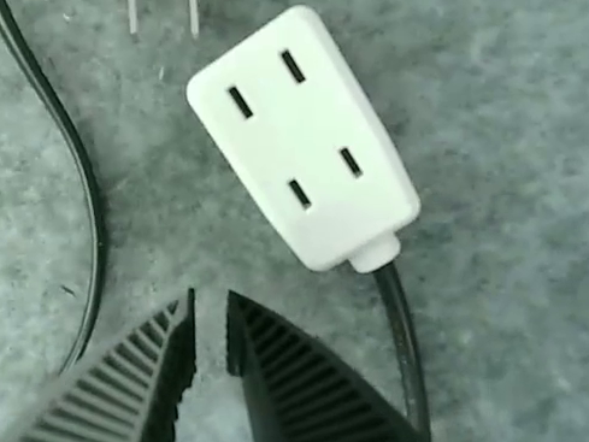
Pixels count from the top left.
Prompt: please estimate depth for point x=187, y=436
Use metres. Answer in JSON.
Response: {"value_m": 0.142}

Prompt: please estimate depth for point x=331, y=289
Use metres. Answer in JSON.
Response: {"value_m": 0.134}

Prompt: please estimate depth for point x=426, y=307
Use metres. Answer in JSON.
Response: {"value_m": 0.135}

Prompt: please estimate depth for point x=400, y=192
Use metres. Answer in JSON.
Response: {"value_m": 0.109}

Prompt: please estimate depth for point x=545, y=440
Use metres. Answer in JSON.
Response: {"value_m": 0.139}

